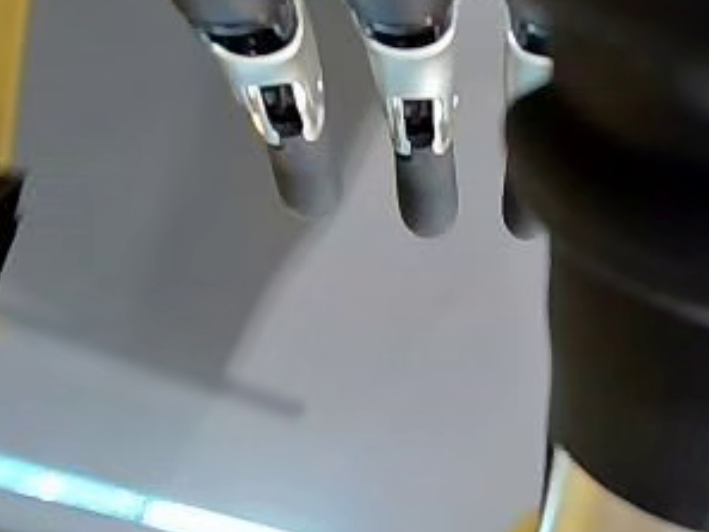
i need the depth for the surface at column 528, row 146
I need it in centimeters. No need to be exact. About 8 cm.
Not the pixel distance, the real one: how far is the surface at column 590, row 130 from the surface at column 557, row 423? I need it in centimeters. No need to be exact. The distance is about 4 cm.
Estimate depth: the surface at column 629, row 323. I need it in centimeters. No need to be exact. That's 8 cm.
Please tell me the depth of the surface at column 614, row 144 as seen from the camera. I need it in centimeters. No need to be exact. Estimated at 7 cm.
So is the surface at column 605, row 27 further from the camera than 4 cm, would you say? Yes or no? Yes
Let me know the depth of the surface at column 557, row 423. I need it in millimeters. Its depth is about 95 mm.
